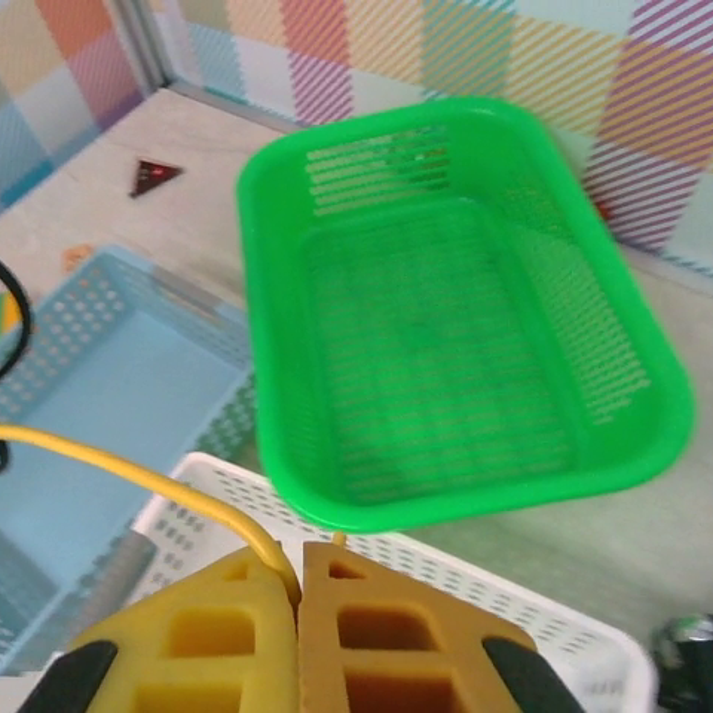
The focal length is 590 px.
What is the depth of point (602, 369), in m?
0.415
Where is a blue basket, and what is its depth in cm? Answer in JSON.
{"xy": [135, 370], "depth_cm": 54.6}
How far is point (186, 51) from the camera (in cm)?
78.4
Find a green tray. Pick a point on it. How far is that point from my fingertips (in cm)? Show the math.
Where the fingertips would meet: pixel (298, 578), depth ≈ 9.3 cm
Green tray: pixel (465, 357), depth ≈ 49.0 cm
Forward = object depth − fingertip depth = 49.0 − 9.3 = 39.7 cm
Right of the fingertips ≈ 14.7 cm
Down from the fingertips ≈ -3.6 cm
Straight-line distance = √(forward² + right² + down²) = √(39.7² + 14.7² + (-3.6)²) = 42.5 cm
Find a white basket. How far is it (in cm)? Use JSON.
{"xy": [603, 667], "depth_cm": 31.8}
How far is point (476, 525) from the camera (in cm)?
41.9
